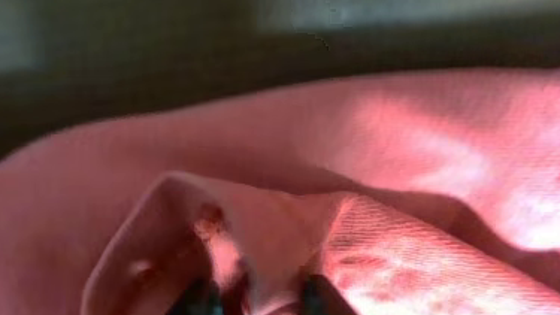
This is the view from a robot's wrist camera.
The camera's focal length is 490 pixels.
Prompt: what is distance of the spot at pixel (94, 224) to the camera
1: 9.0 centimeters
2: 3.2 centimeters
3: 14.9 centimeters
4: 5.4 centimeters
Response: 1: 9.0 centimeters

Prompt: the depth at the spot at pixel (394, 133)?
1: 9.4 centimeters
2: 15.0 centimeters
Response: 1: 9.4 centimeters

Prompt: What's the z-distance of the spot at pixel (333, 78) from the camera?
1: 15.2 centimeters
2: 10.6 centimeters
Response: 2: 10.6 centimeters

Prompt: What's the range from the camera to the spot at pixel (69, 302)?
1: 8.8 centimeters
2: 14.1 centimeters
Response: 1: 8.8 centimeters

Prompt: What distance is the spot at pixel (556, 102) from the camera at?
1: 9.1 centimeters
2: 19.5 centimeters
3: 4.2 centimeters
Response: 1: 9.1 centimeters

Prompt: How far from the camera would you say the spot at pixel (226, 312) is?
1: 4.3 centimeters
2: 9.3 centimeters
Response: 2: 9.3 centimeters

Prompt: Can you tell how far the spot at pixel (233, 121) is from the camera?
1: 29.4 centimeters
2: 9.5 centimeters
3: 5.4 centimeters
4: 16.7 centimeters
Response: 2: 9.5 centimeters

